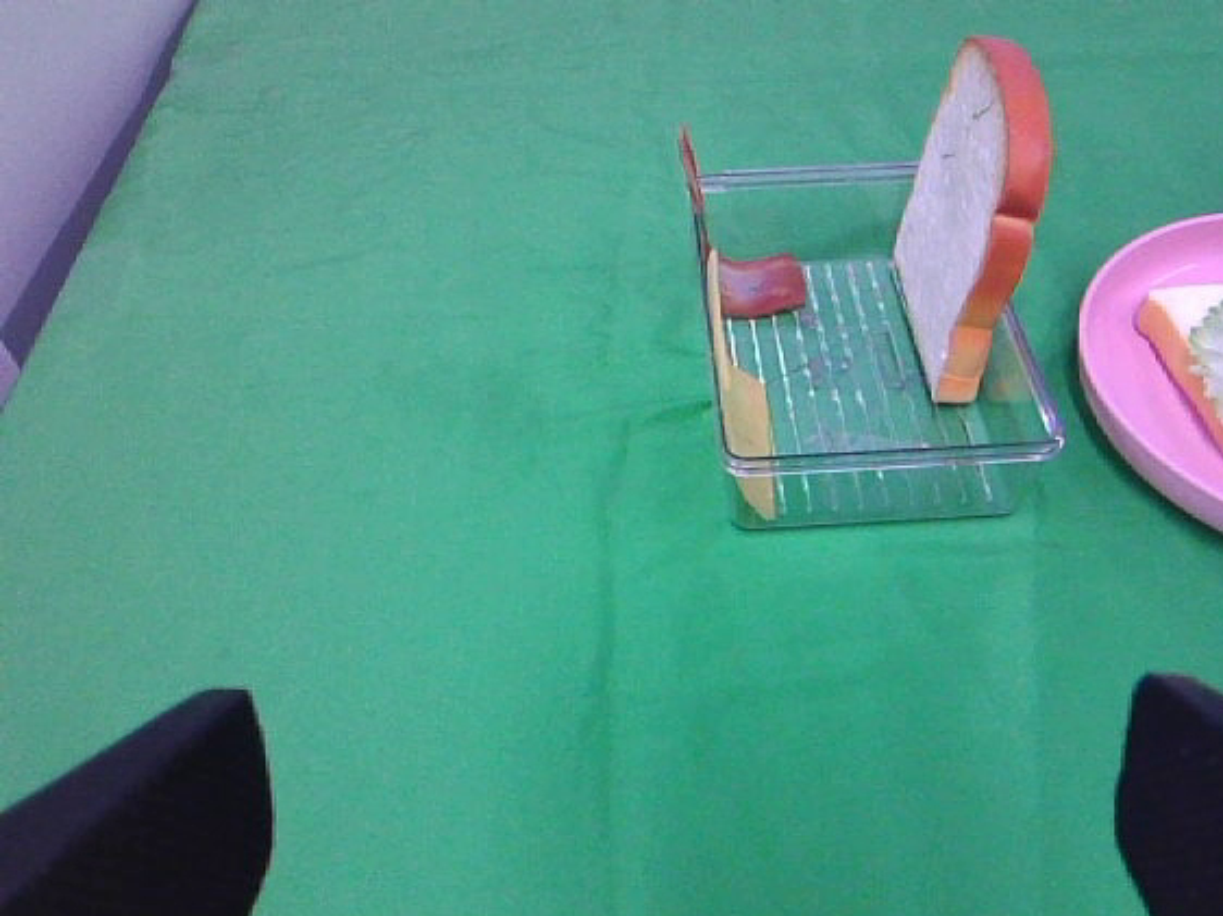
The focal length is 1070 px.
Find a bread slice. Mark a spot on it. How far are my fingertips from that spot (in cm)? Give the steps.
Where the fingertips would meet: pixel (691, 756), depth ≈ 12.1 cm
Bread slice: pixel (965, 240), depth ≈ 44.4 cm
Forward = object depth - fingertip depth = 44.4 - 12.1 = 32.3 cm
Right of the fingertips ≈ 11.2 cm
Down from the fingertips ≈ -12.8 cm
Straight-line distance = √(forward² + right² + down²) = √(32.3² + 11.2² + (-12.8)²) = 36.5 cm
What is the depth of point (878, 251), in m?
0.558
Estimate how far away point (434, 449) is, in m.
0.474
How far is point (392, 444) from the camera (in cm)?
47.5
